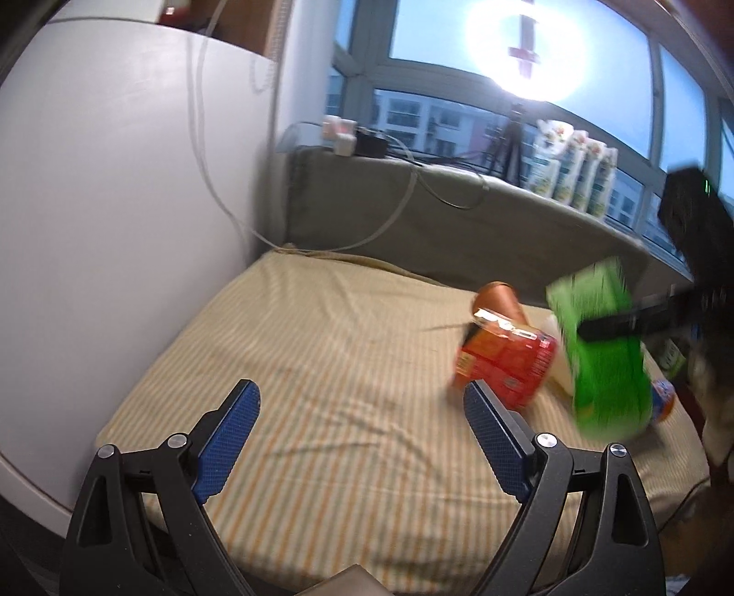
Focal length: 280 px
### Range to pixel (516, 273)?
0.492 m

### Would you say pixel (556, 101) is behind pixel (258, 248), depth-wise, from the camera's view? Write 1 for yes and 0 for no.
1

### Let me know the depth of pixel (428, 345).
0.336 m

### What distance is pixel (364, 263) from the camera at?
0.510 m

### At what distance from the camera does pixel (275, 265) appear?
0.453 m

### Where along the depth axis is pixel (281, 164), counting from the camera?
0.481 m

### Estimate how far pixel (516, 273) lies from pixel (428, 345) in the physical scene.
0.294 m

